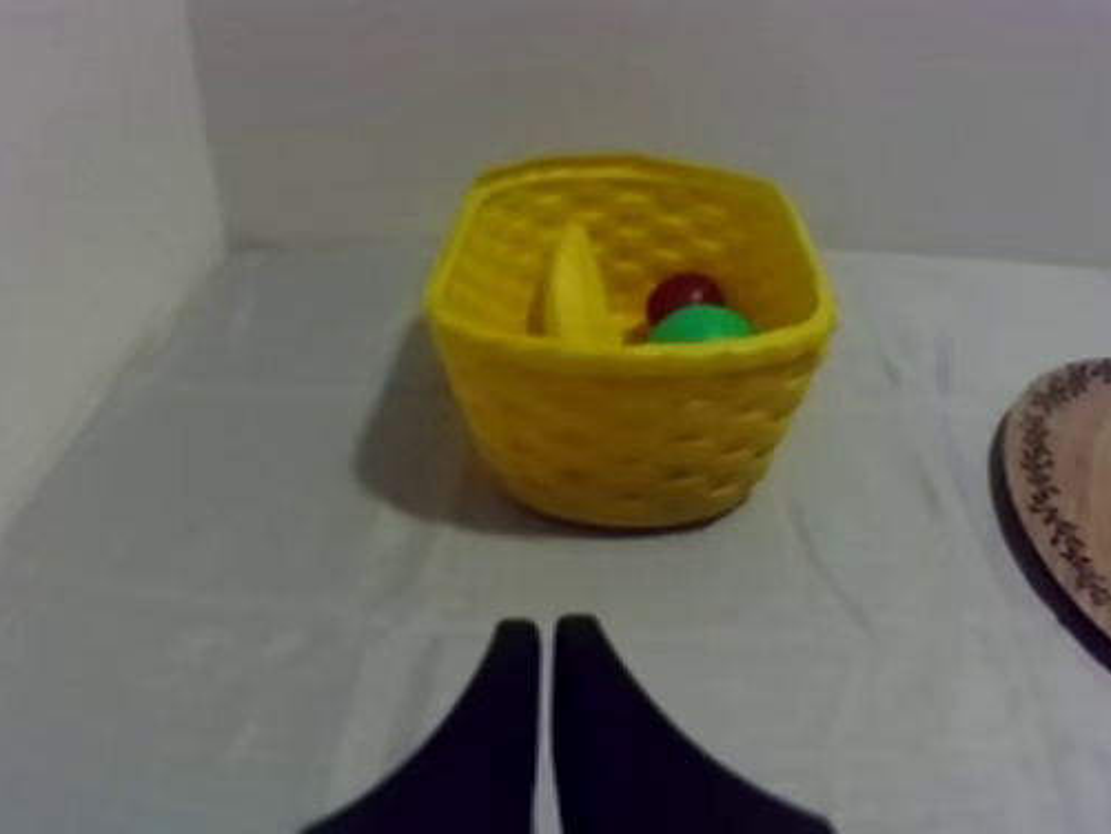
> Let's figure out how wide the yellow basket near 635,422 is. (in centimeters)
16.9 centimeters.
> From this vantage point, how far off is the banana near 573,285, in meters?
0.515 meters.
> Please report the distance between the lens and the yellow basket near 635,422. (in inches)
13.7 inches.
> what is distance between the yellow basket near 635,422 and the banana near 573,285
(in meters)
0.188 meters.
